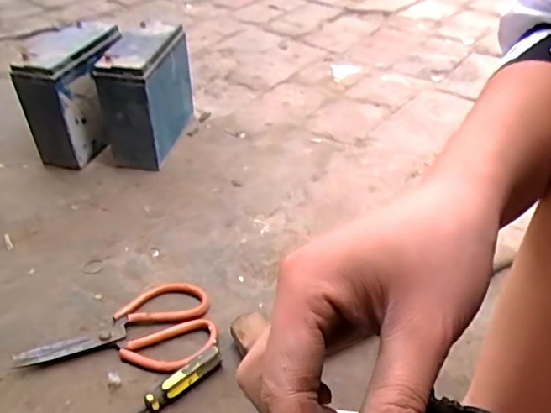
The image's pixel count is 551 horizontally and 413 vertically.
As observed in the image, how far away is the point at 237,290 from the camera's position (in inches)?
23.59

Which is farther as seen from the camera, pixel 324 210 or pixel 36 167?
pixel 36 167

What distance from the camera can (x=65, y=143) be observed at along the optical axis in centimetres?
77.7

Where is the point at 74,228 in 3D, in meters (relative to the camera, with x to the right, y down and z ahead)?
(-0.275, 0.030, 0.696)

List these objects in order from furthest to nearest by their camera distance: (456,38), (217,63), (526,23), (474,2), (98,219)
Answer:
1. (474,2)
2. (456,38)
3. (217,63)
4. (98,219)
5. (526,23)

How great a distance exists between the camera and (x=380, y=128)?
34.47 inches

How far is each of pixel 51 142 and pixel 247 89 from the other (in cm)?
38.5

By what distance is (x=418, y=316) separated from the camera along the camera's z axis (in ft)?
0.611

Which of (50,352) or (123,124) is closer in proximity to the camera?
(50,352)

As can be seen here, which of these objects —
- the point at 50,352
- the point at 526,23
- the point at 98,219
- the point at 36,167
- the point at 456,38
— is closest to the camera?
the point at 526,23

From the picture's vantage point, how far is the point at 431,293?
0.188 metres

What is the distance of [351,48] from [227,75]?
11.74 inches

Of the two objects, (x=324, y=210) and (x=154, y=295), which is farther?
(x=324, y=210)

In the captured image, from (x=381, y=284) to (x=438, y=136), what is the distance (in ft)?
2.371

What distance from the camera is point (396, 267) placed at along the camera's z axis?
18.9 centimetres

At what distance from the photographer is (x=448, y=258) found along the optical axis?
193 millimetres

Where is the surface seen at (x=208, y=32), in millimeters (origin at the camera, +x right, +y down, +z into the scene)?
(-158, -412, 1203)

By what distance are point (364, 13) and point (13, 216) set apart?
97.5 centimetres

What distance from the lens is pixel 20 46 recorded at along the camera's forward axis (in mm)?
1178

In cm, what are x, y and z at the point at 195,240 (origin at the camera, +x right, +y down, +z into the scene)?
(-10.5, 4.4, 66.5)

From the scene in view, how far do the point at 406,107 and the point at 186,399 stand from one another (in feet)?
2.156

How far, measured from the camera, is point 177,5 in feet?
4.542

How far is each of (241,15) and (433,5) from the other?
0.507 meters
